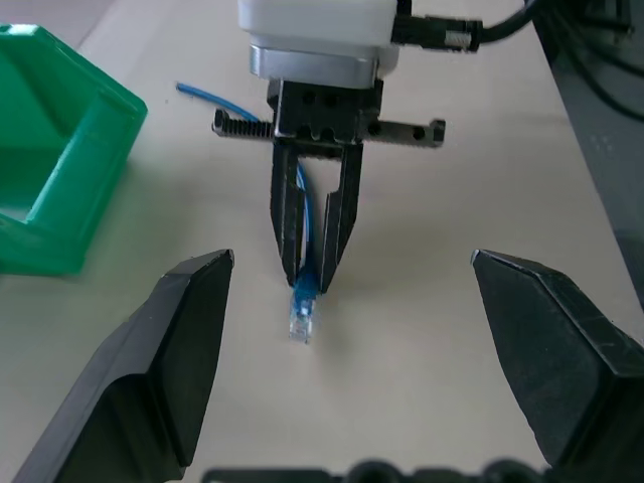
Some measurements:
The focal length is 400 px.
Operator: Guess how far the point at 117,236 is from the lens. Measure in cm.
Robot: 23.3 cm.
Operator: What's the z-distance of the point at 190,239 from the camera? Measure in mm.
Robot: 230 mm.
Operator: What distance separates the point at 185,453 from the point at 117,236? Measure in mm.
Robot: 195 mm.
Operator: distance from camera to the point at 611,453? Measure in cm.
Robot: 6.3 cm.
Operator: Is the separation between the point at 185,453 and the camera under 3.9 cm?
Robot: Nope.
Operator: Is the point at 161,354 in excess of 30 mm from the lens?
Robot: Yep.
